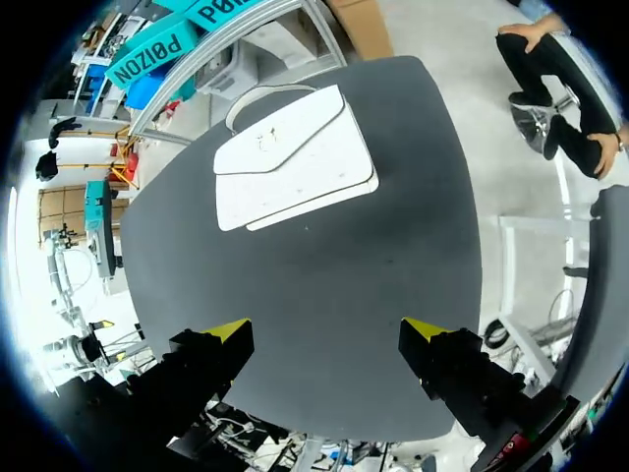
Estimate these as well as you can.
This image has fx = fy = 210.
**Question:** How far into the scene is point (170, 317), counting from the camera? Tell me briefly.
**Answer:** The depth is 457 mm.

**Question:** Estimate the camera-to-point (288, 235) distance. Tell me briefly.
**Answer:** 284 mm from the camera.

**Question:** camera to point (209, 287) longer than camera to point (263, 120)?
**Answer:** Yes

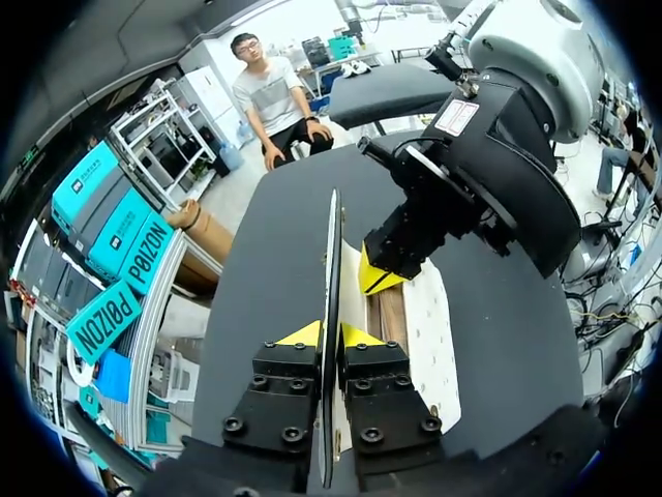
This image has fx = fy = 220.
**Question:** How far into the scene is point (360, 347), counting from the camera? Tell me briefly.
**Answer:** The depth is 89 mm.

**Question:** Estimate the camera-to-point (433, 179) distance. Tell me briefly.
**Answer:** 106 mm from the camera.

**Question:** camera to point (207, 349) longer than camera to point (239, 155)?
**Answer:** No

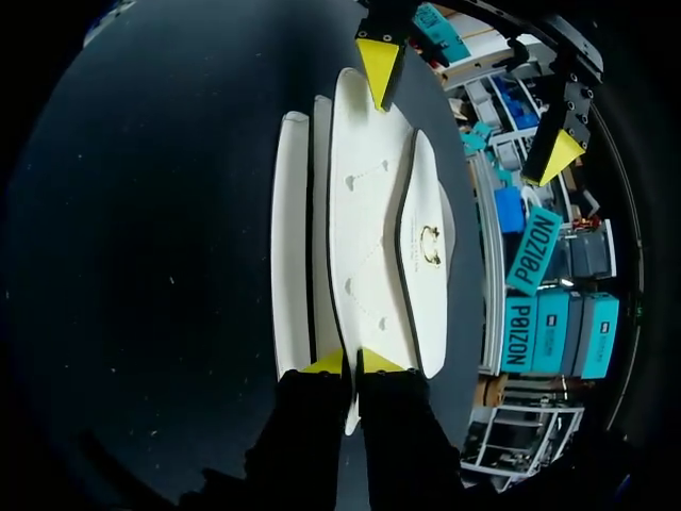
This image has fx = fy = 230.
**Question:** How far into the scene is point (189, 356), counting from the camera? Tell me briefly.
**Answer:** The depth is 85 mm.

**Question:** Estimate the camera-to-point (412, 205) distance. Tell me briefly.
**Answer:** 146 mm from the camera.

